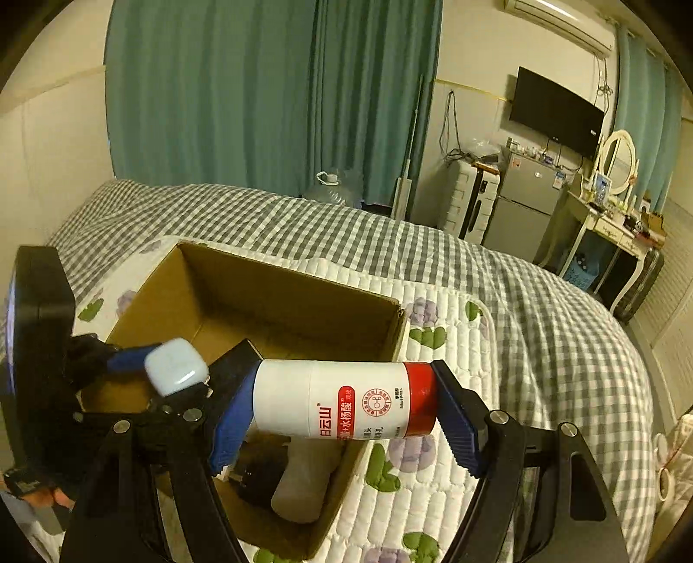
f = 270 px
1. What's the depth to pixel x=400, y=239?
~42.3 cm
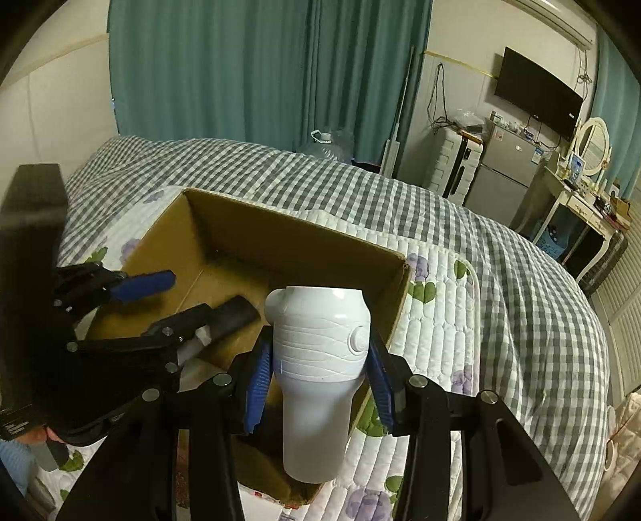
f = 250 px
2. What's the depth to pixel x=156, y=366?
~10.0 cm
